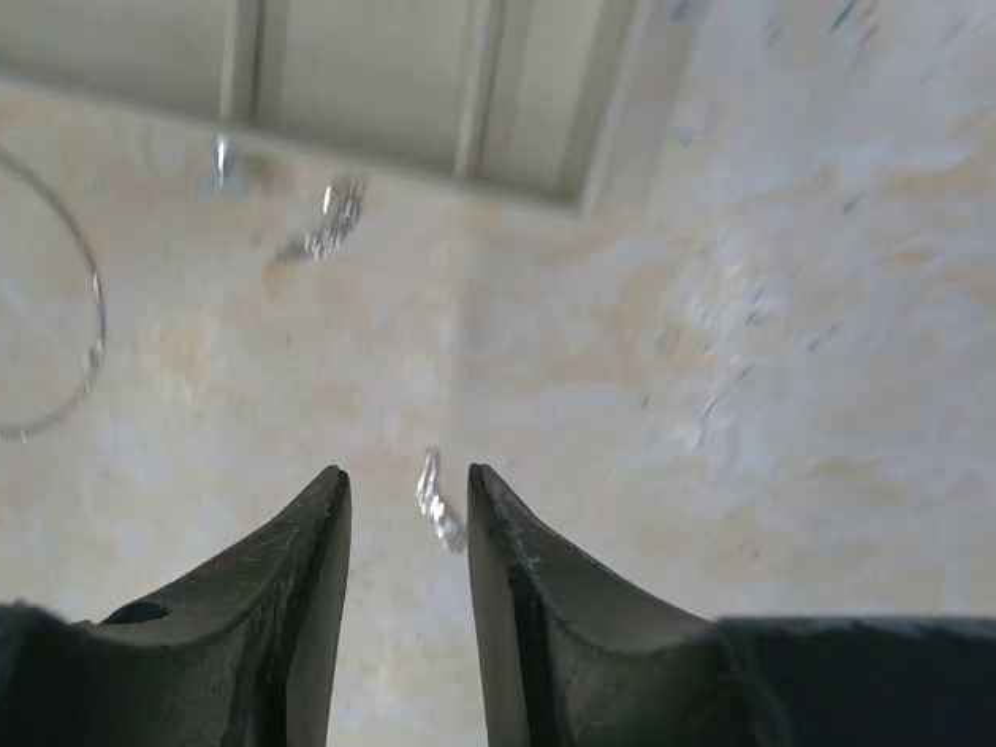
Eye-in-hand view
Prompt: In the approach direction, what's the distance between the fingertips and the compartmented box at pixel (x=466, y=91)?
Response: About 12.5 centimetres along the axis.

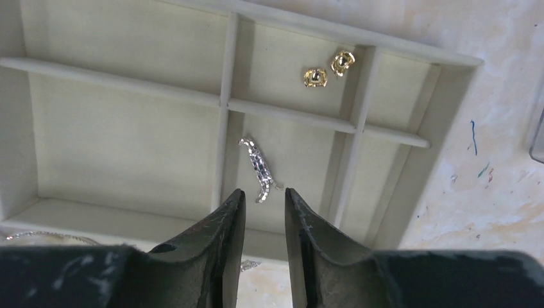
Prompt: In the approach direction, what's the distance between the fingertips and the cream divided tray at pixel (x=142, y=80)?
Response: About 5.0 centimetres along the axis.

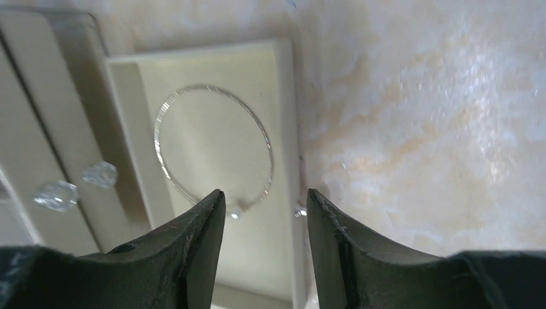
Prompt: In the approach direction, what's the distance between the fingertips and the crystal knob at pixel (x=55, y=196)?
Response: About 1.6 centimetres along the axis.

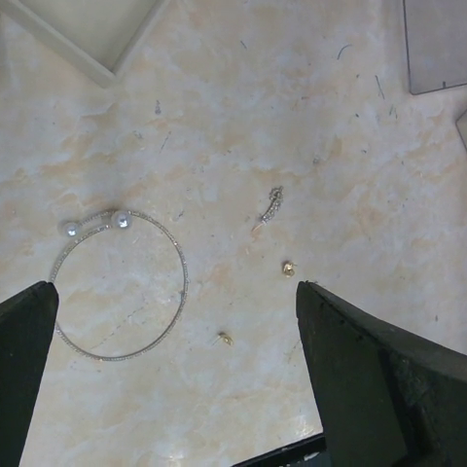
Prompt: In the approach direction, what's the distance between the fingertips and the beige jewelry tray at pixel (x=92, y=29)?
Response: About 20.8 centimetres along the axis.

